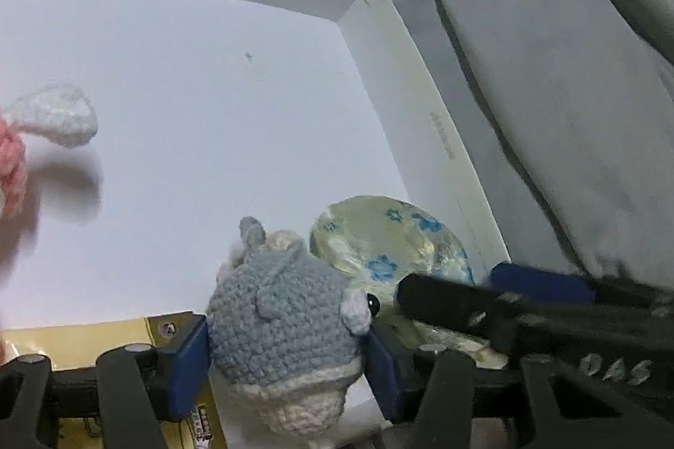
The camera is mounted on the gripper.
If the arm must stay on the far side of the flat packet at (79, 338) from the crocheted mouse at (287, 324), which side of the flat packet at (79, 338) should it be on, left or right?
=> left
If the robot clears objects from right to left in the image, which does it pick first, the crocheted mouse at (287, 324) or the flat packet at (79, 338)?
=> the crocheted mouse
